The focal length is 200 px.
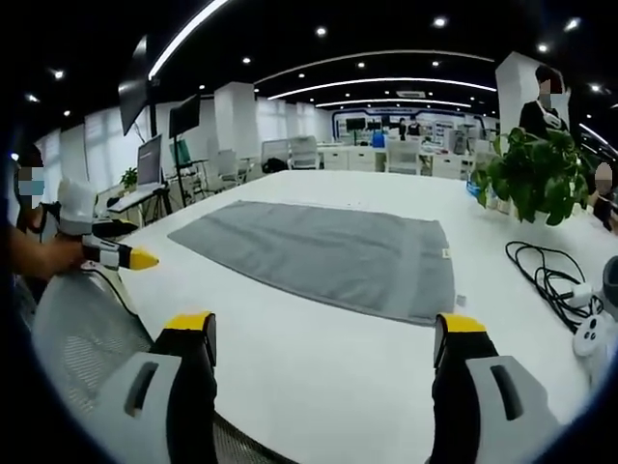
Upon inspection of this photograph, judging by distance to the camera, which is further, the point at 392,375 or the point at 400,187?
the point at 400,187

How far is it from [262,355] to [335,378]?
8.7cm

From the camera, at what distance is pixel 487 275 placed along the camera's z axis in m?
0.26

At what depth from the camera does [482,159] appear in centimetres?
182.3

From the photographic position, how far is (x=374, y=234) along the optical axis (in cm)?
43.9

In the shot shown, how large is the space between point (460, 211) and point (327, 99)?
6.79 meters

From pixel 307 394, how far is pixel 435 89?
6.97 m

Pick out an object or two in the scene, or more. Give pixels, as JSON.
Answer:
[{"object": "plant", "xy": [531, 174]}]

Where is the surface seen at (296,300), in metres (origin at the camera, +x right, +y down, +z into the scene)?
(-0.032, 0.106, 0.279)

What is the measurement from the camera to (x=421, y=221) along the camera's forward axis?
0.48 meters

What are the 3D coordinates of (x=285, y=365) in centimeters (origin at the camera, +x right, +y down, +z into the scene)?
(-3.7, 15.1, 18.2)

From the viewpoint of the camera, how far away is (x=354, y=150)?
267.3 centimetres

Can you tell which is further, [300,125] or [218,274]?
[300,125]

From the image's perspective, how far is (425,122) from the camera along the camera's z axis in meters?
5.27

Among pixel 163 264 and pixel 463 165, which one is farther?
pixel 463 165

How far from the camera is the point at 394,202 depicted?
624mm

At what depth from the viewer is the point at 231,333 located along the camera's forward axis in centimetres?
22.1

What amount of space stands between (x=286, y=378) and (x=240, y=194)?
829 millimetres
